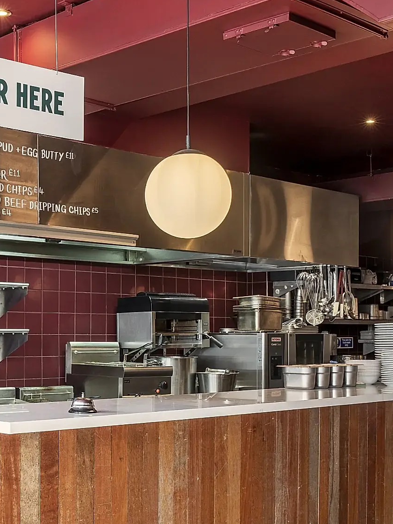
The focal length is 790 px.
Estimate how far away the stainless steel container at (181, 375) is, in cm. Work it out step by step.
Opposite edges: (179, 356), (179, 394)
Actual size ≈ 28.5 cm
Size in pixels = 394 - 356 = 38 px
Distance = focal length · actual size / size in pixels = 790 · 28.5 / 38 = 592.5 cm
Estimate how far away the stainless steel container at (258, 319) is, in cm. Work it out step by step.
Opposite edges: (234, 315), (282, 317)
Actual size ≈ 40.3 cm
Size in pixels = √((282 - 234)² + (317 - 315)²) = 48 px
Distance = focal length · actual size / size in pixels = 790 · 40.3 / 48 = 663.3 cm
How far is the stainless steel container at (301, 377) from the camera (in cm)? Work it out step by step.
Opposite edges: (282, 377), (316, 377)
Actual size ≈ 16.7 cm
Size in pixels = 316 - 282 = 34 px
Distance = focal length · actual size / size in pixels = 790 · 16.7 / 34 = 388.0 cm
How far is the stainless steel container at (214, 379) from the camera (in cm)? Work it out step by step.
Opposite edges: (196, 380), (236, 380)
Actual size ≈ 30.0 cm
Size in pixels = 236 - 196 = 40 px
Distance = focal length · actual size / size in pixels = 790 · 30.0 / 40 = 592.5 cm
